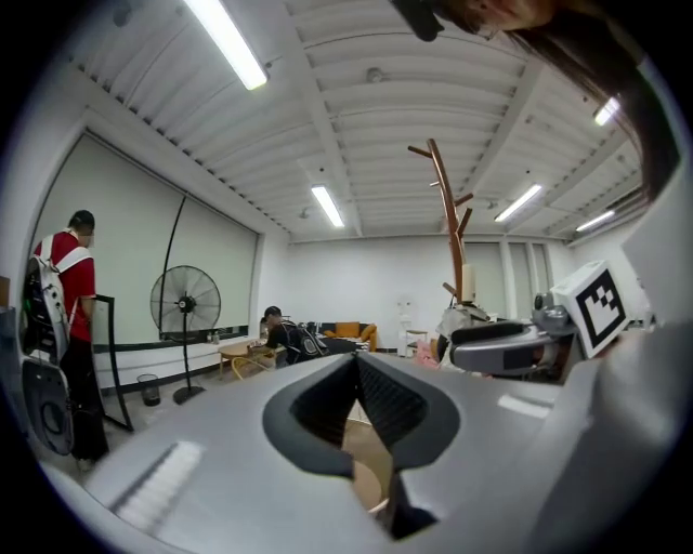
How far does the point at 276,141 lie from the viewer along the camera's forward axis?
4.830ft

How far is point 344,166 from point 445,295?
3.163 m

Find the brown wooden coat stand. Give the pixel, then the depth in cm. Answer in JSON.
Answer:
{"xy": [447, 216], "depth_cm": 44.0}

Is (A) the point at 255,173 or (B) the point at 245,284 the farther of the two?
(B) the point at 245,284

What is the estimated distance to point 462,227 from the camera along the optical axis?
1.263 feet

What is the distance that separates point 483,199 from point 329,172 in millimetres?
2687

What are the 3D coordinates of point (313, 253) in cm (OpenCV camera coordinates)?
(-90.0, -49.8, 399.8)

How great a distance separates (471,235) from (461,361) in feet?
14.461

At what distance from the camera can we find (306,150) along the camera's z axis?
166.0 cm

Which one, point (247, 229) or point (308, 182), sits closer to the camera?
point (308, 182)

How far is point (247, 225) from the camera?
9.354 ft

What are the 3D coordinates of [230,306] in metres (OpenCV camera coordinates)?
(-2.172, 0.606, 2.552)

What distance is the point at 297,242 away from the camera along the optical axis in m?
4.140

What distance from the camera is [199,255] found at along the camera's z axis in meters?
1.971

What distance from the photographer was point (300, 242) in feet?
13.529

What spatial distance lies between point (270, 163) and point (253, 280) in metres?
2.239

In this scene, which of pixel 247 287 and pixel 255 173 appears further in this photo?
pixel 247 287

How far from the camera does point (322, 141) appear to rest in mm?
1351
